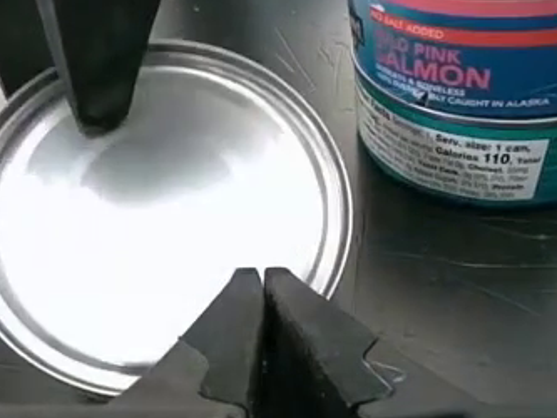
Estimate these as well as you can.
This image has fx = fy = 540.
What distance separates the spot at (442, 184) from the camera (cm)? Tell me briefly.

Depth: 15.8 cm.

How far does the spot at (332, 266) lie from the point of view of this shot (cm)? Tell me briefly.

11.2 cm.

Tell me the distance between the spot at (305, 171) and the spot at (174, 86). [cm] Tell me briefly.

I'd say 3.6 cm.

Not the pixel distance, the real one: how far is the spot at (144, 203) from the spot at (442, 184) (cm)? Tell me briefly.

That's roughly 8.5 cm.

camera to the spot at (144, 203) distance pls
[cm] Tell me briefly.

The spot at (144, 203) sits about 11.6 cm away.

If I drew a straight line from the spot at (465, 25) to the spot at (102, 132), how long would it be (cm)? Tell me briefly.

Close to 8.2 cm.

